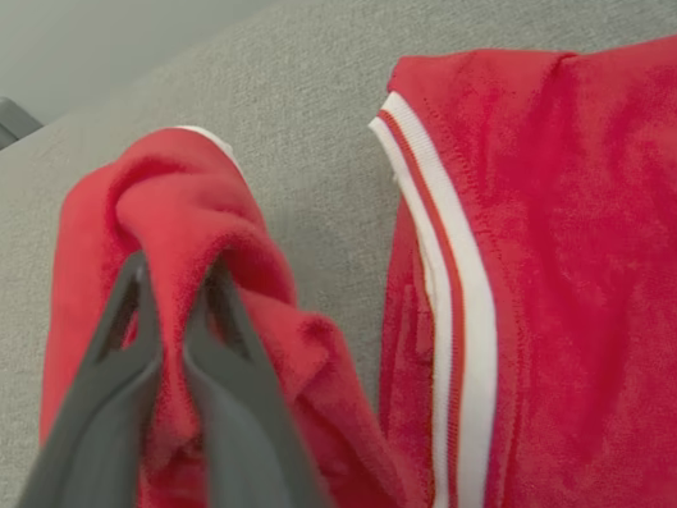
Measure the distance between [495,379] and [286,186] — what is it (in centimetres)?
10.7

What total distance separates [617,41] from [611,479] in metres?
0.14

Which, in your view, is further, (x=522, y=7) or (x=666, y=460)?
(x=522, y=7)

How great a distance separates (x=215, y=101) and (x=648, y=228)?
0.17m

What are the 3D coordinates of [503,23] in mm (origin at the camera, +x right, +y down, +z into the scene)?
(58, -83, 247)

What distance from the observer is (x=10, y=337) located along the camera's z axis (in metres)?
0.26

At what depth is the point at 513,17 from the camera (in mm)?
247

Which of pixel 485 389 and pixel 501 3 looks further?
pixel 501 3

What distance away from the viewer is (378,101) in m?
0.25

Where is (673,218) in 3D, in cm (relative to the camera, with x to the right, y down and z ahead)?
(7.6, -0.9, 17.4)

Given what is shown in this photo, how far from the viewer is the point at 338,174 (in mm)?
239

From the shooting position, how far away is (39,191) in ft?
0.97

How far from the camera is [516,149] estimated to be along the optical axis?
193 millimetres

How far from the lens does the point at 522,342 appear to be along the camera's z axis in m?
0.17

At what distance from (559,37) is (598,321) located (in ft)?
0.37

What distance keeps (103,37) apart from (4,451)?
1.773 ft

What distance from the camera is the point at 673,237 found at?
173 millimetres

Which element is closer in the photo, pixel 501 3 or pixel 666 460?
pixel 666 460

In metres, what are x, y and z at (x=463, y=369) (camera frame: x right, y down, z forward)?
(0.030, 0.028, 0.174)

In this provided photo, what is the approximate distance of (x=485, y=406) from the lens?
16.9 centimetres

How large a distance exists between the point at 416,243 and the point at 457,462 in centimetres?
6.0
